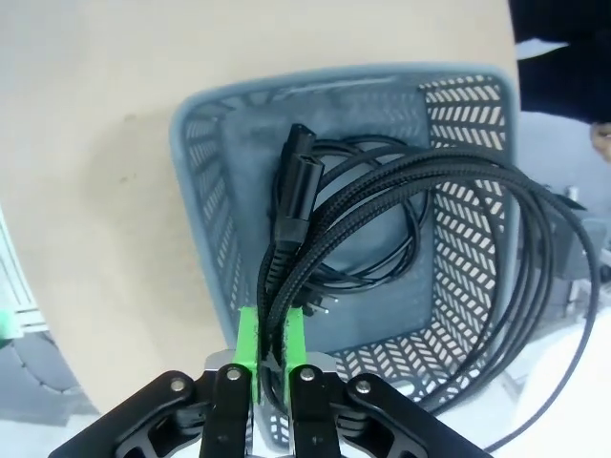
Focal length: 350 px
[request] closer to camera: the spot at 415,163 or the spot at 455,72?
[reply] The spot at 415,163, by the look of it.
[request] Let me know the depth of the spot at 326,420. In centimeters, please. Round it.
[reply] Roughly 8 cm from the viewpoint.
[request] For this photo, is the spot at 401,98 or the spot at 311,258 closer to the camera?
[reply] Going with the spot at 311,258.
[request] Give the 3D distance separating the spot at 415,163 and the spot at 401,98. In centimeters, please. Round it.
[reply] That's roughly 20 cm.
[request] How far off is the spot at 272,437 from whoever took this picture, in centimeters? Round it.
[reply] It's 27 cm away.
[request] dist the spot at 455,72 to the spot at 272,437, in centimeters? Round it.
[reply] 32 cm
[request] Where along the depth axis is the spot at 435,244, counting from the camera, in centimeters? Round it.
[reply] About 36 cm.
